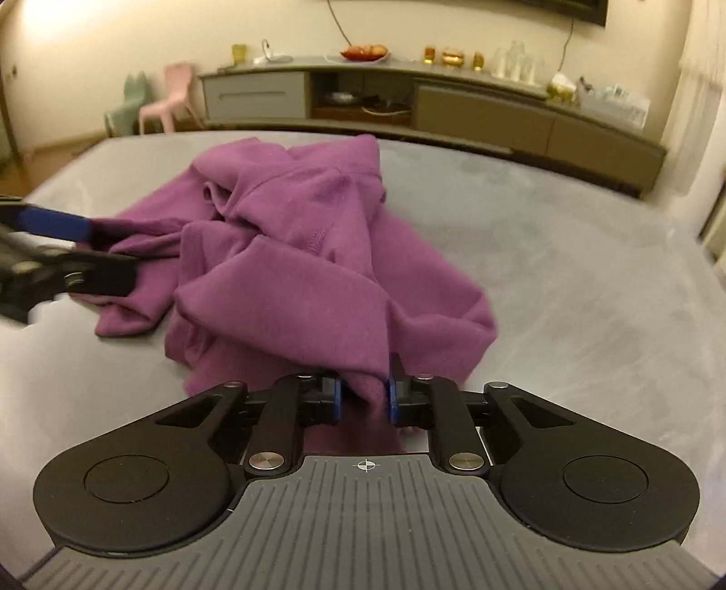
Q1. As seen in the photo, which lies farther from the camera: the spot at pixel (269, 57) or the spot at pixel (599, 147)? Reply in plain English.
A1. Of the spot at pixel (269, 57) and the spot at pixel (599, 147), the one farther from the camera is the spot at pixel (269, 57).

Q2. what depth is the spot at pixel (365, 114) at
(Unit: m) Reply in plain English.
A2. The range from the camera to the spot at pixel (365, 114) is 1.51 meters.

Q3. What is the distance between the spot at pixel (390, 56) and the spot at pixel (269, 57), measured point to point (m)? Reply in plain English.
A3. Between the spot at pixel (390, 56) and the spot at pixel (269, 57), the distance is 0.69 meters.

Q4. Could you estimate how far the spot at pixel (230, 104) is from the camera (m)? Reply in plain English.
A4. The distance from the camera to the spot at pixel (230, 104) is 1.54 meters.

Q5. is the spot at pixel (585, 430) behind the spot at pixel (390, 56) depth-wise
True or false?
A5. false

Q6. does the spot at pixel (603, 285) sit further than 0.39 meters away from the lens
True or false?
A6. false

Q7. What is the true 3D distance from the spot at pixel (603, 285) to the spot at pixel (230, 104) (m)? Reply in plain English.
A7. The straight-line distance between the spot at pixel (603, 285) and the spot at pixel (230, 104) is 1.90 meters.

